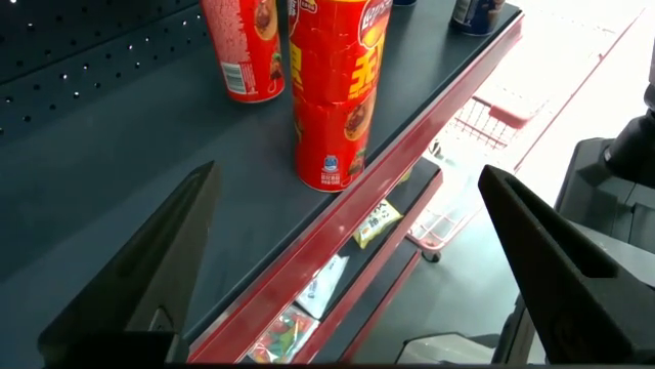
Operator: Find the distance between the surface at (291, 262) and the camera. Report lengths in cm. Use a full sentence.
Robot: The distance from the camera to the surface at (291, 262) is 27 cm.
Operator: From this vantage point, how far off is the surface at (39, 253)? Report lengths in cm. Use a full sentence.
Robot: The surface at (39, 253) lies at roughly 26 cm from the camera.
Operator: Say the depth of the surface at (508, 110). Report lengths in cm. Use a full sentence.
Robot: The range from the camera to the surface at (508, 110) is 71 cm.
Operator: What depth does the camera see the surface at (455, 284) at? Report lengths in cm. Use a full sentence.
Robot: The distance between the camera and the surface at (455, 284) comes out to 127 cm.
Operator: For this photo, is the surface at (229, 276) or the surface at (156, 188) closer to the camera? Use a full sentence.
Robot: Comparing how far the surface at (229, 276) and the surface at (156, 188) are from the camera, the nearer is the surface at (229, 276).
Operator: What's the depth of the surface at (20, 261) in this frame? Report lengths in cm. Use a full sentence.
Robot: The camera sees the surface at (20, 261) at a depth of 26 cm.
